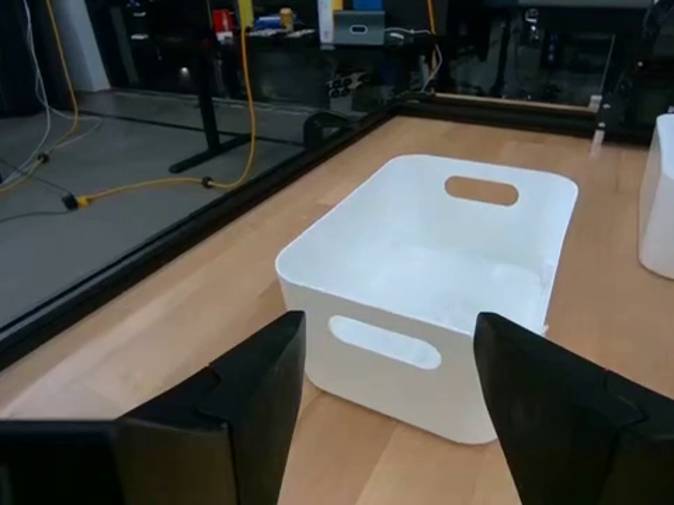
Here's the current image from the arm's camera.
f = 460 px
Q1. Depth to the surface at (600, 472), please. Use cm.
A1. 5.9 centimetres

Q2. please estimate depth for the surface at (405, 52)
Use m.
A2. 1.951 metres

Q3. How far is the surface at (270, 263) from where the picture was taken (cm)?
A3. 39.5 centimetres

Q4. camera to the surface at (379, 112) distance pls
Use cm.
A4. 73.0 centimetres

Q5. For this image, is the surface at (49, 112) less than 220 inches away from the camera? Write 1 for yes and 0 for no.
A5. 1

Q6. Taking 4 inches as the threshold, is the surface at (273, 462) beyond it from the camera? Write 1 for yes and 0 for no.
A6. 0

